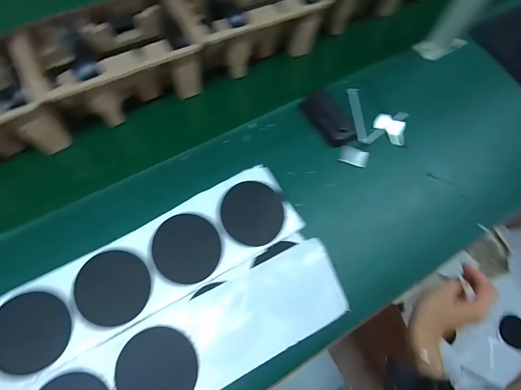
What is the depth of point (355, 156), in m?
0.483
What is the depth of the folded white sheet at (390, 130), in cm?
50.9
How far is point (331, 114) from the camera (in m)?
0.490
